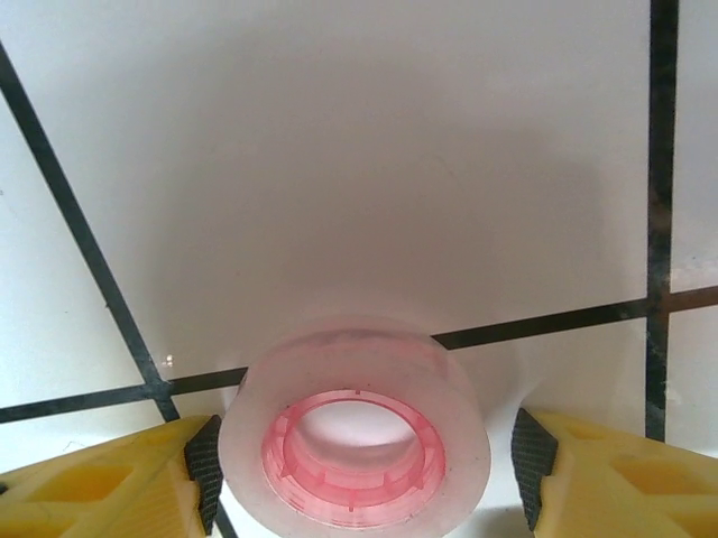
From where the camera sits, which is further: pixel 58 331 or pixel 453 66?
pixel 58 331

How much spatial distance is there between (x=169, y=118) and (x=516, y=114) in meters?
0.055

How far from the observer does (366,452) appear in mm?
96

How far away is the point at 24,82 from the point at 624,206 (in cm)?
10.0

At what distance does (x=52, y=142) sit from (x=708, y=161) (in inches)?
4.24

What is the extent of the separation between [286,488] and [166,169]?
66mm

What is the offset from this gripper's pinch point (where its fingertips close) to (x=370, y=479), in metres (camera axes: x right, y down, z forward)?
(0.001, 0.009, 0.001)

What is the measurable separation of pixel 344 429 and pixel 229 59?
73 millimetres

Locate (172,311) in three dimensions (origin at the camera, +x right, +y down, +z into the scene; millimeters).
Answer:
(-36, 7, 86)

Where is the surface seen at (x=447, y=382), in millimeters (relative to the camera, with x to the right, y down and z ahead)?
(16, 20, 80)

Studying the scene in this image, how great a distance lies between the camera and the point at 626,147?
70mm

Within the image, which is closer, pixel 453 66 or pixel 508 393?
pixel 453 66

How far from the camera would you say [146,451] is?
73 millimetres

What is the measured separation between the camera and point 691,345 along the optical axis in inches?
3.25

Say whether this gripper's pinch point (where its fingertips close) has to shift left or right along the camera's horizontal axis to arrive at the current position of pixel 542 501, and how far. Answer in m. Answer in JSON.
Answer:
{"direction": "right", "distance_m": 0.031}

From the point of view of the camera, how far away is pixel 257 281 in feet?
0.270

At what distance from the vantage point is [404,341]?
8.2 centimetres

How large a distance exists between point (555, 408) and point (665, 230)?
4.0 cm

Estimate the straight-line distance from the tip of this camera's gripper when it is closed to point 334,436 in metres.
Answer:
0.008

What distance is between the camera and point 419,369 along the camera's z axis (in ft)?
0.260

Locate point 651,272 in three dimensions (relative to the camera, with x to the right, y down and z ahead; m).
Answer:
(0.052, 0.000, 0.078)

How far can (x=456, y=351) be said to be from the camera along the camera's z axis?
0.086 meters

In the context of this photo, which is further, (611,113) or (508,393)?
(508,393)

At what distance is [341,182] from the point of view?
7.4 cm
